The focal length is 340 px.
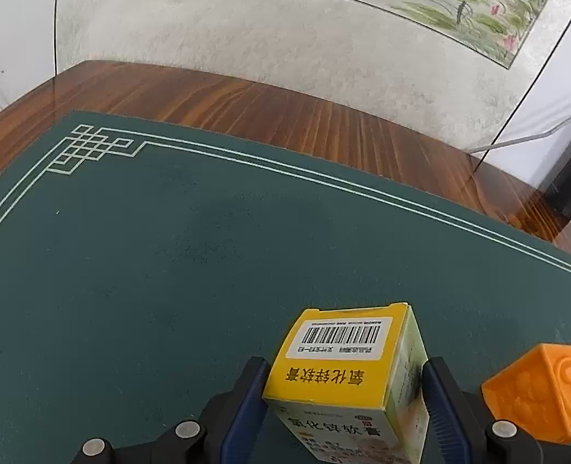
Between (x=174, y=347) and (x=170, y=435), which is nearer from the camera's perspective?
(x=170, y=435)

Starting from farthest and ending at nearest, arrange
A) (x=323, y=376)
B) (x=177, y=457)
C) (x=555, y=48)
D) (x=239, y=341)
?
(x=555, y=48) > (x=239, y=341) > (x=323, y=376) > (x=177, y=457)

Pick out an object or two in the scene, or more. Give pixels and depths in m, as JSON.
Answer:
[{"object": "yellow carton", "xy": [342, 378], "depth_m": 0.092}, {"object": "orange toy cube", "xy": [555, 396], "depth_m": 0.104}]

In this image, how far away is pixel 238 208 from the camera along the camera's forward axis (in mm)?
229

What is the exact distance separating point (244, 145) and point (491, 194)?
0.306m

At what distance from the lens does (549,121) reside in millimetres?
385

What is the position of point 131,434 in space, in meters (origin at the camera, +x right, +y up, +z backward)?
(-0.070, -0.081, -0.113)

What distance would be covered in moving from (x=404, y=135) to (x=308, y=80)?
0.151 meters

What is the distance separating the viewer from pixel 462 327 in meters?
0.193

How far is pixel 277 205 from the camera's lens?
0.787 ft

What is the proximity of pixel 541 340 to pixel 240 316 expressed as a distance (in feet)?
0.749

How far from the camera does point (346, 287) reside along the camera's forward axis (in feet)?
0.649

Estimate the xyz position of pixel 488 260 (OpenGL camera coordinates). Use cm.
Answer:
(17.6, -2.1, -25.5)

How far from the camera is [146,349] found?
5.67 inches

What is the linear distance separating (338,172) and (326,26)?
0.233m

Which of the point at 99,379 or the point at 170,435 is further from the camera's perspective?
the point at 99,379

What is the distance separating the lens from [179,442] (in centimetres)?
6.8

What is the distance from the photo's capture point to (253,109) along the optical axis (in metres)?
0.360
